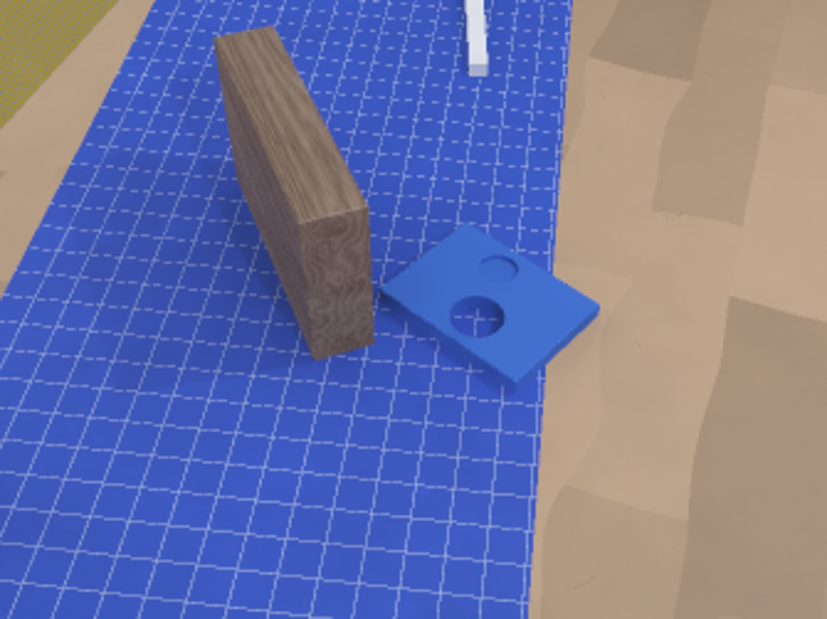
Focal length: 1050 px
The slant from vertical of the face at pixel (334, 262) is 0 deg.
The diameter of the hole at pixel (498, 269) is 20 millimeters.
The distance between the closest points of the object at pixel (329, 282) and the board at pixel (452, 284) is 12 millimeters.
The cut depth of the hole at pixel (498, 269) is 3 millimeters.
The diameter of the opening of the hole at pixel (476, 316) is 28 millimeters.
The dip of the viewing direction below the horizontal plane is 48 deg.
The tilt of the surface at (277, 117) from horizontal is 0 deg.
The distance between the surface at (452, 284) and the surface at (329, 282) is 82 millimeters.
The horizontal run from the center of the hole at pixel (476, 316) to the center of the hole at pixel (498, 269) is 35 millimeters.
